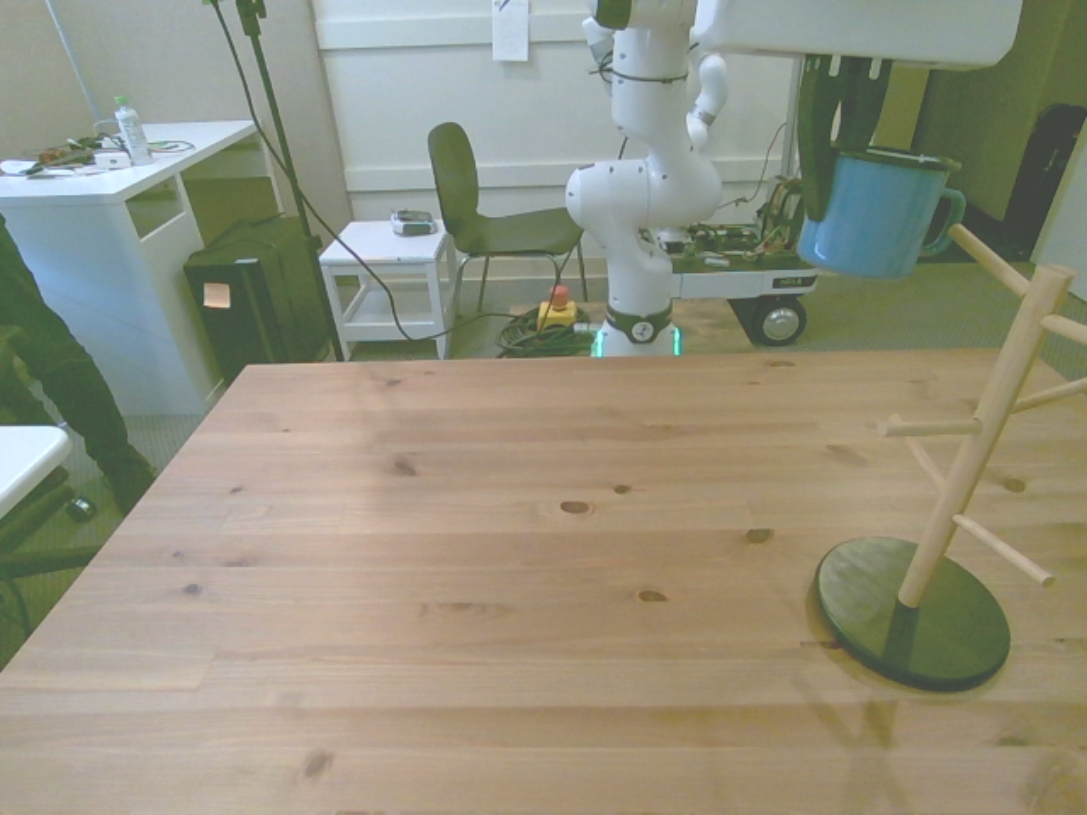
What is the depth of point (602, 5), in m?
0.797
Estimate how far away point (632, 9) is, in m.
0.796
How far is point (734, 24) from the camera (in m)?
0.395
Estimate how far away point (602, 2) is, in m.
0.793
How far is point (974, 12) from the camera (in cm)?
40.6
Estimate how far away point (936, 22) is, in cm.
40.6
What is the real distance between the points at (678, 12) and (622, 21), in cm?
6.8
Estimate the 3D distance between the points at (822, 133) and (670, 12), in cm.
48.1
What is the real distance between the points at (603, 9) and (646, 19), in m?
0.056
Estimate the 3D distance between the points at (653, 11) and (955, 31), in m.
0.478
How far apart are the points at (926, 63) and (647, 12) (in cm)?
45.7
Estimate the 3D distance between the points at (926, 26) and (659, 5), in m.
0.470
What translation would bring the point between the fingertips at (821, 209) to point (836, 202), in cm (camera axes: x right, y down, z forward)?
0.5, -0.1, -1.2
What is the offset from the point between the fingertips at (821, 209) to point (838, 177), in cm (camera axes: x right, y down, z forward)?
0.4, -1.6, -1.7
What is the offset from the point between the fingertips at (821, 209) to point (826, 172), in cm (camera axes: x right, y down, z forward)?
-0.5, -1.9, -2.0
